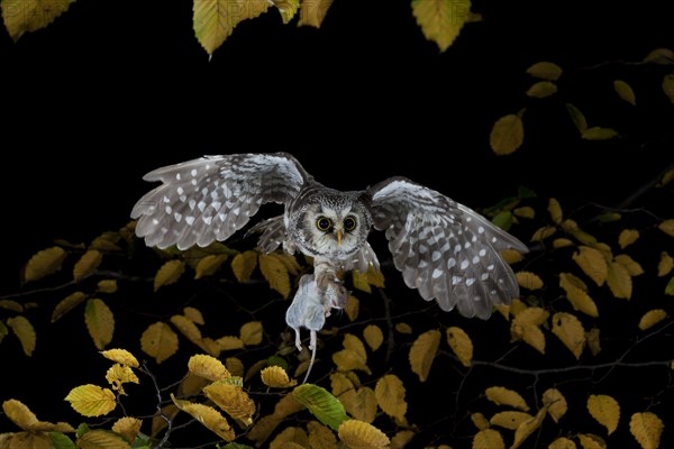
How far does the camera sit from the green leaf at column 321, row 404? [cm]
Roughly 147.2 centimeters.

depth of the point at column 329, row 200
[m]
1.399 meters.

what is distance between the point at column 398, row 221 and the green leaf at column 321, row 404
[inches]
Roughly 10.5 inches in a straight line.

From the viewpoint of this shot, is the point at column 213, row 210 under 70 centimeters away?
No

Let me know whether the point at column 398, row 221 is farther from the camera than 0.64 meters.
Yes

